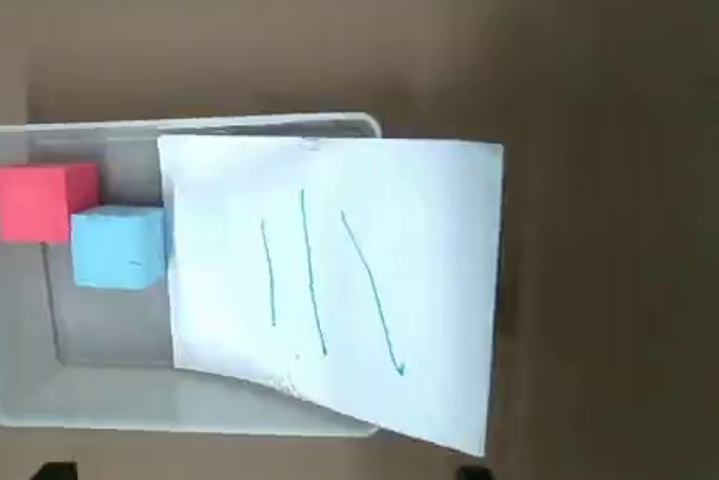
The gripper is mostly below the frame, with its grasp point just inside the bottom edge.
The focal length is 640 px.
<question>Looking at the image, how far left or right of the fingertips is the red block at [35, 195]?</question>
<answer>21.4 cm to the left.</answer>
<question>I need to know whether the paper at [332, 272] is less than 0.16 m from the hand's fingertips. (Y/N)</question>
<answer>N.</answer>
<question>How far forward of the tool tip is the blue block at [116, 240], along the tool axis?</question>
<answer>36.3 cm.</answer>
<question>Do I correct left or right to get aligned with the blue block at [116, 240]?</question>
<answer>Left.</answer>
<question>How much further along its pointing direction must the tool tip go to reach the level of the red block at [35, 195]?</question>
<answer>36.3 cm.</answer>
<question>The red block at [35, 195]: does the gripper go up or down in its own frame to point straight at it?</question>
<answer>Up.</answer>
